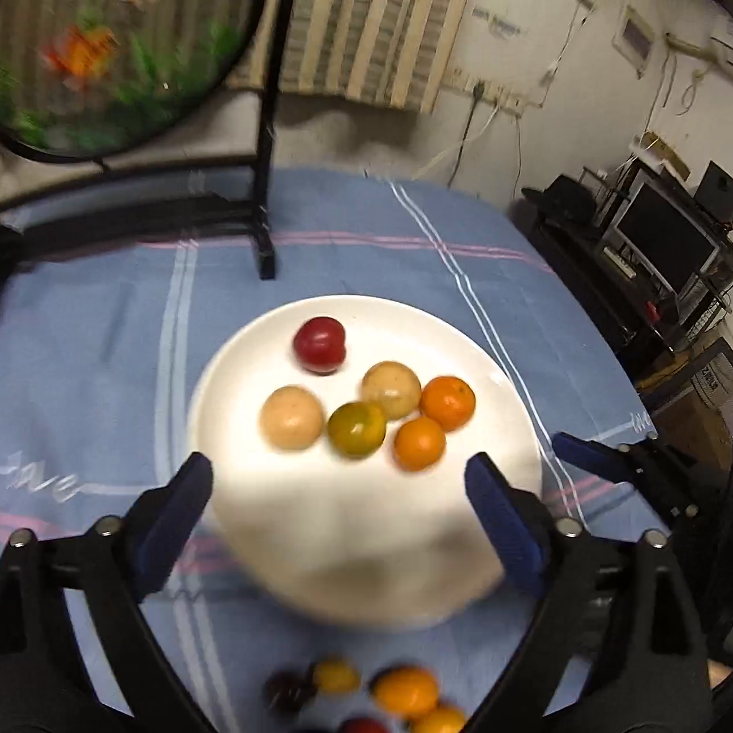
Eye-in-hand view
Horizontally, relative to the red fruit seen at 320,348, is the small orange seen at 449,399 left or right in the picture?
right

Tell me the move, in the camera's own directions (left/right, up/down, forward/back), that brings the small orange seen at 449,399 to where the black stand seen at 197,215 is. Measure in inches. Count left and down and forward as positive.
9.1, -7.2, 3.5

With the black stand seen at 197,215 as reference, answer right or left: where is the white plate seen at 360,543 in the image?
right

i need to know: does the white plate seen at 360,543 go farther from the camera or closer to the camera when it's moved to the black stand seen at 197,215?
farther

Does the red fruit seen at 320,348 come in wider than 3 in? True or false?
false

To put the white plate seen at 360,543 at the small orange seen at 449,399, which way in the frame must it move? Answer with up or down.
up

